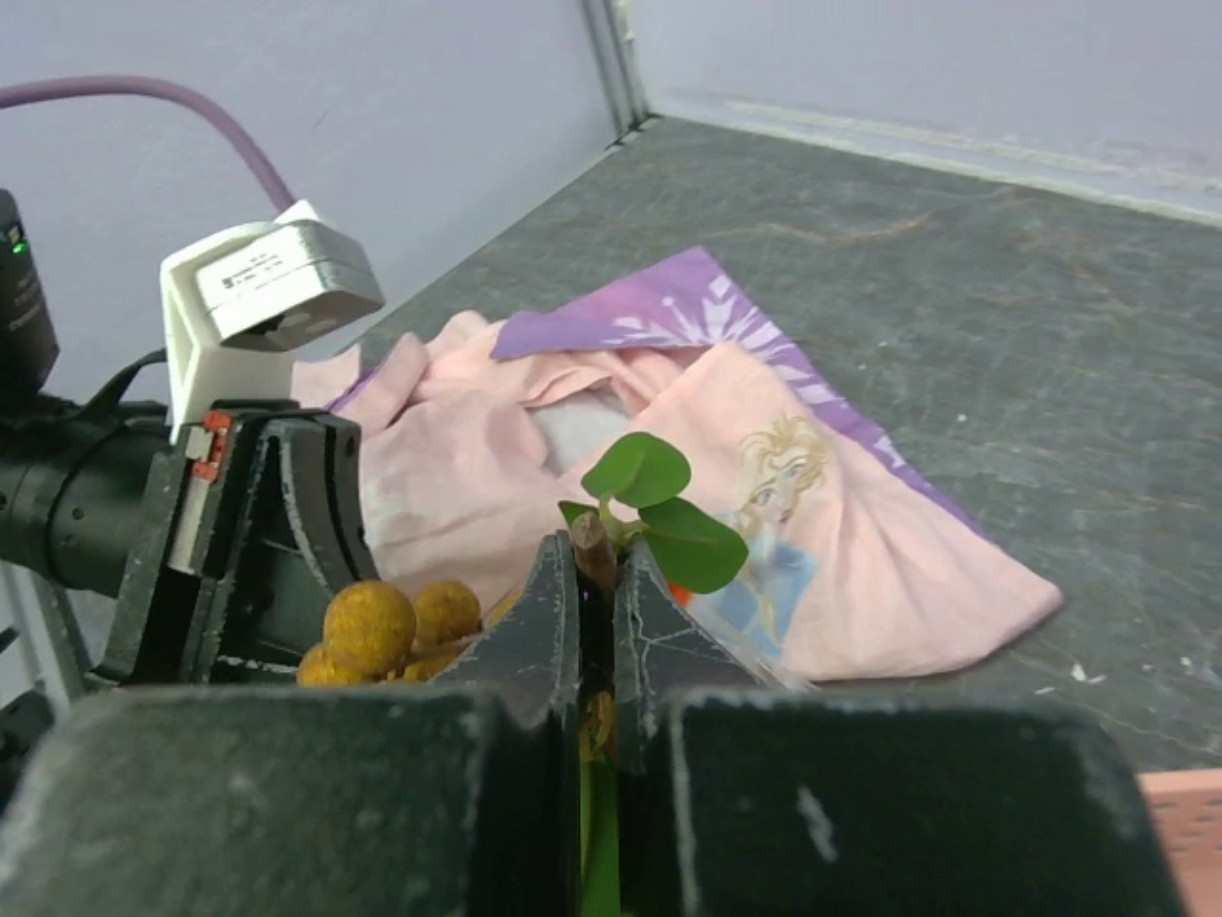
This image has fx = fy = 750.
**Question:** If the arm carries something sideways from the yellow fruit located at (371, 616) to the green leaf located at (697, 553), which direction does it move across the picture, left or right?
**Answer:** Right

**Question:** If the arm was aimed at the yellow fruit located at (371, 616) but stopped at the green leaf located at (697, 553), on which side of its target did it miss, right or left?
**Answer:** Right

